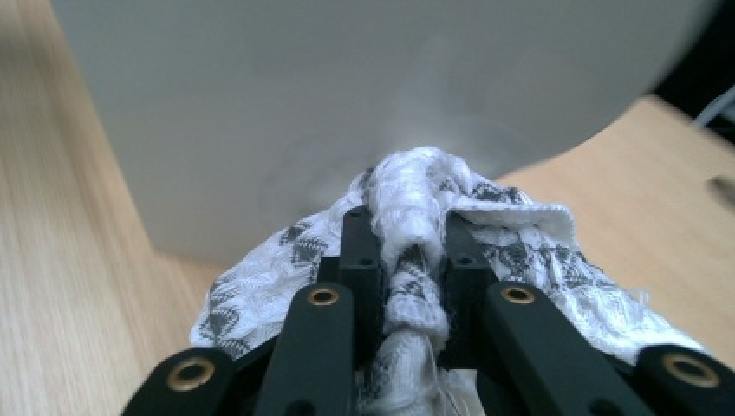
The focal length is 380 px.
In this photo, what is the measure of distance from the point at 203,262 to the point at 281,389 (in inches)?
5.50

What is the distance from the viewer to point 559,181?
277 millimetres

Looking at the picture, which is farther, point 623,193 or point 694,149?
point 694,149

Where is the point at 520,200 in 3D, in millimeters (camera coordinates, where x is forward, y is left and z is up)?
(103, -42, 2)

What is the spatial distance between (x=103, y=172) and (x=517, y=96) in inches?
7.86

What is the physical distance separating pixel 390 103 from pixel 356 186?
0.03m

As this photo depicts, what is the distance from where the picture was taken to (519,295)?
2.76 inches

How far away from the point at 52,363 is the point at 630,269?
29.5 centimetres

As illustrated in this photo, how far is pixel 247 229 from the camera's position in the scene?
14.8cm

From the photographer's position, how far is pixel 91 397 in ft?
0.43

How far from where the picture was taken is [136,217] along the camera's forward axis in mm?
181

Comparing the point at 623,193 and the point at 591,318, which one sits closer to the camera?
the point at 591,318

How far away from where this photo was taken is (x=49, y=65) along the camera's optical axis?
0.23m

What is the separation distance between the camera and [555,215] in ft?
0.33

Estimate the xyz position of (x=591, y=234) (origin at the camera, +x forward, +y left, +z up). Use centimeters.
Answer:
(24.6, -14.8, -1.8)

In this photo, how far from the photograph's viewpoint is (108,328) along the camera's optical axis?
0.483ft

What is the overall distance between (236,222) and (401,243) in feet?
0.28

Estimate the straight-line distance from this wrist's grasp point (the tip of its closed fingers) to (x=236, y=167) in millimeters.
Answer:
51

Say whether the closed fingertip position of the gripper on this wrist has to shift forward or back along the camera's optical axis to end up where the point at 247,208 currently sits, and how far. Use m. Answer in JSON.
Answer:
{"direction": "forward", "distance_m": 0.022}

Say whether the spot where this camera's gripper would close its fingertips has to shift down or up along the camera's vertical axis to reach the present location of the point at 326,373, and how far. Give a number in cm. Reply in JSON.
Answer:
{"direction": "down", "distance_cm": 1.6}

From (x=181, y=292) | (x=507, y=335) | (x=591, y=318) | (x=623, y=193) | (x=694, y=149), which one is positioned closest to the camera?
(x=507, y=335)

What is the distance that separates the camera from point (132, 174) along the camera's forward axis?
0.13 meters

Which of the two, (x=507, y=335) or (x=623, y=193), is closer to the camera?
(x=507, y=335)

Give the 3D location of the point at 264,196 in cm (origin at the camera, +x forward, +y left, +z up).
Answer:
(12.7, 3.4, 0.4)

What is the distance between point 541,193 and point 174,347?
237 millimetres

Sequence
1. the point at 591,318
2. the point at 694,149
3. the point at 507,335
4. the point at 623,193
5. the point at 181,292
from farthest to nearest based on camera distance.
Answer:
the point at 694,149 → the point at 623,193 → the point at 181,292 → the point at 591,318 → the point at 507,335

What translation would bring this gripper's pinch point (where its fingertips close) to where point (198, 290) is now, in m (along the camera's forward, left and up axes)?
(0.052, 0.083, -0.030)
